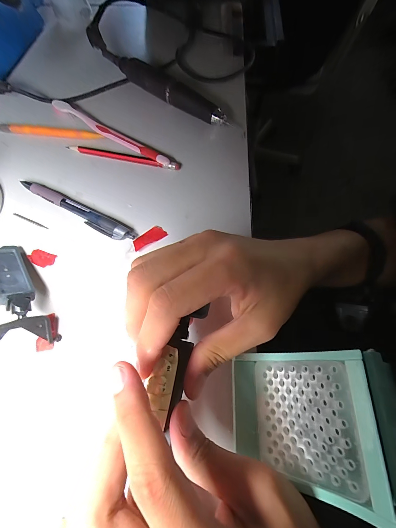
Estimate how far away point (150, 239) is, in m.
0.236
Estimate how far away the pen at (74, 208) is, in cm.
24.8
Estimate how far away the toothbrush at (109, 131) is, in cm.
28.6
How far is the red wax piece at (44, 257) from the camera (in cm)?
23.3
